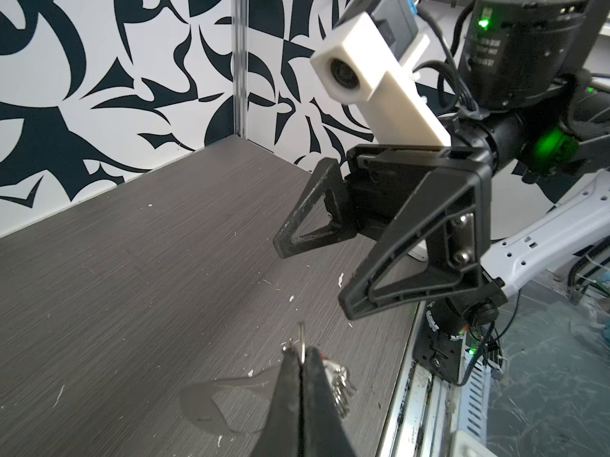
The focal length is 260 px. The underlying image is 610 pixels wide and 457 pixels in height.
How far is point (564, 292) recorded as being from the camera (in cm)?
59.9

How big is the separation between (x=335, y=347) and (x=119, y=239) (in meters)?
0.46

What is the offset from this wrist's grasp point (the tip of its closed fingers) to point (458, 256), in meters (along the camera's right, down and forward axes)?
(0.084, -0.033, 0.042)

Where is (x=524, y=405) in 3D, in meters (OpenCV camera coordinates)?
(0.343, 0.258, 0.417)

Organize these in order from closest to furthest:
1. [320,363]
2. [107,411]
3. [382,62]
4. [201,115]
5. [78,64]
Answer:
[320,363]
[382,62]
[107,411]
[78,64]
[201,115]

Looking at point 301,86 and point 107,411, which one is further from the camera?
point 301,86

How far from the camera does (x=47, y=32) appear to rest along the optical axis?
0.42m

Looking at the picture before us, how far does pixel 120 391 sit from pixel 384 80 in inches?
17.77

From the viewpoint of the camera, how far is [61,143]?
0.51 metres

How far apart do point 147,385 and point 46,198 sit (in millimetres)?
454

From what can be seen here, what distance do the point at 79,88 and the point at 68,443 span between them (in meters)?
0.56

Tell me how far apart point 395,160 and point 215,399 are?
0.37 metres

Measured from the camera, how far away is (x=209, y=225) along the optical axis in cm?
57.2

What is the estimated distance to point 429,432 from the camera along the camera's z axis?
0.37 meters

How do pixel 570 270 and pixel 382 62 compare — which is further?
pixel 570 270

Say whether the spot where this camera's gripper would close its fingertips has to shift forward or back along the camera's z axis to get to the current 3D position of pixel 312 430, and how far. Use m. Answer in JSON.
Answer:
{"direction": "back", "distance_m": 0.036}

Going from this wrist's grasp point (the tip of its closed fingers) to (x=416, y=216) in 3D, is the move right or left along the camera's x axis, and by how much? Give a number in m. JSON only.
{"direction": "right", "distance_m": 0.056}

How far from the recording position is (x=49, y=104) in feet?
1.53

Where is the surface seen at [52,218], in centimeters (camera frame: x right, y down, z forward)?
(-52.3, -2.0, 51.9)

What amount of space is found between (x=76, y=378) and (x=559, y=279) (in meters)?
0.96

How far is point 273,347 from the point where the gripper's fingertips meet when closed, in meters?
0.35

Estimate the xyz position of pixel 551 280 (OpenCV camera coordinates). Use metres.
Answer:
(0.583, 0.114, 0.621)

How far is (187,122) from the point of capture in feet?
2.41

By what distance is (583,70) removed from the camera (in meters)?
0.17

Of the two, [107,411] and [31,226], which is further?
[31,226]

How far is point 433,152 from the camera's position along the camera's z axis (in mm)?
148

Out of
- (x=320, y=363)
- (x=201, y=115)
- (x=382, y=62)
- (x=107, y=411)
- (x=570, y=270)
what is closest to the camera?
(x=320, y=363)
